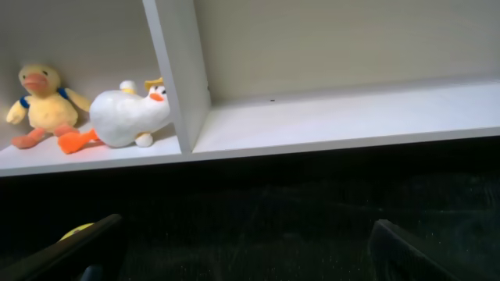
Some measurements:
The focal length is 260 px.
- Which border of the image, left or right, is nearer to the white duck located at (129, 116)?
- left
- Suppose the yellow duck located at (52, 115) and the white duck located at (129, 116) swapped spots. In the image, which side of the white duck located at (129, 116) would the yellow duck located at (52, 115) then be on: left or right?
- right
